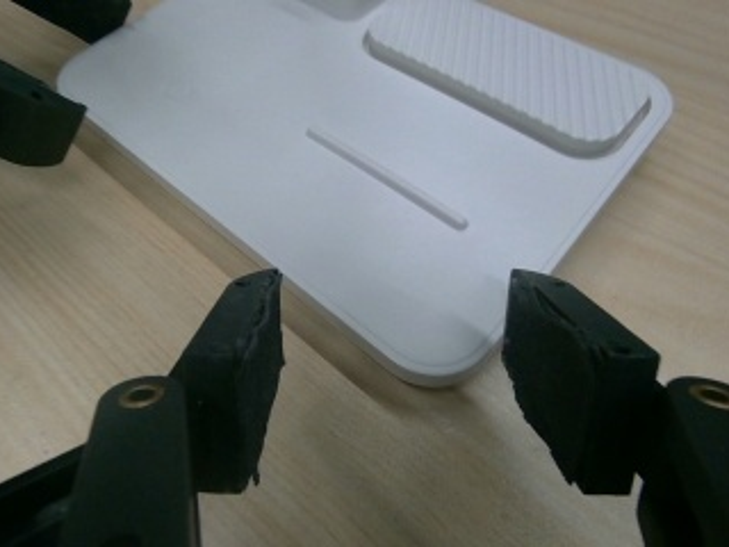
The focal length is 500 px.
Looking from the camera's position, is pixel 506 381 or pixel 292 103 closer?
pixel 506 381

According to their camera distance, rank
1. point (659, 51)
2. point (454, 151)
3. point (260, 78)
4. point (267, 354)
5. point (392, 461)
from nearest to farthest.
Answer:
point (267, 354) → point (392, 461) → point (454, 151) → point (260, 78) → point (659, 51)

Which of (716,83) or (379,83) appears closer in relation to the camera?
(379,83)

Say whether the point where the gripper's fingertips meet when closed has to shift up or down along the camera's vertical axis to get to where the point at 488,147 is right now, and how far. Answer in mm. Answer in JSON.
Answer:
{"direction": "up", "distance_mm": 42}

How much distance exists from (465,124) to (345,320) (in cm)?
7.1

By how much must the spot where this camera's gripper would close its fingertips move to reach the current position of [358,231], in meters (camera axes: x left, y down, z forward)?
(0.007, -0.017, 0.015)

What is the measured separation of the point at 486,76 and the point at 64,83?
0.456ft

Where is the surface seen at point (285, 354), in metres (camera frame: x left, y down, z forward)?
(0.020, 0.021, 0.125)

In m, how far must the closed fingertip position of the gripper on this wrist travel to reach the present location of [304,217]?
0.028

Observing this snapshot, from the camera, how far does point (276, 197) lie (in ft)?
0.420

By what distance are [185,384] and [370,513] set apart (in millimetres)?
60

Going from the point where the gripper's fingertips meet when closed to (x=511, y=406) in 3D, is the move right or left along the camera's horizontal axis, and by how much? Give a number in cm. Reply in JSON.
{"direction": "right", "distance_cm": 2.9}

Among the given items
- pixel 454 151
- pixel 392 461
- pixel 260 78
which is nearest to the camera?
pixel 392 461

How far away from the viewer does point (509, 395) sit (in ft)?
0.393

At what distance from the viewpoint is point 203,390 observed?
0.217ft

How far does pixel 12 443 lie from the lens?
113 mm

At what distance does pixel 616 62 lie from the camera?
0.496 ft

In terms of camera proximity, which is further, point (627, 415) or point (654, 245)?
point (654, 245)

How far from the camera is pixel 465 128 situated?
5.73 inches

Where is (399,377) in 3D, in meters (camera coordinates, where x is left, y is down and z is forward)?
(-0.008, 0.024, 0.117)

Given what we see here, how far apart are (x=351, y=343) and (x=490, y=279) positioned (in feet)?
0.124

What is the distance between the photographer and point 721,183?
0.155m

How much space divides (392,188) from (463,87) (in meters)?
0.043

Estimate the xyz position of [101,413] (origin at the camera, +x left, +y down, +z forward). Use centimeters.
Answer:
(3.2, 1.7, 6.0)

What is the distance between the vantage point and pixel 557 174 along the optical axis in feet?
0.445

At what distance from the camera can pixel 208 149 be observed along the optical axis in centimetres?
14.5

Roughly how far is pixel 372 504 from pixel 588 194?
0.095m
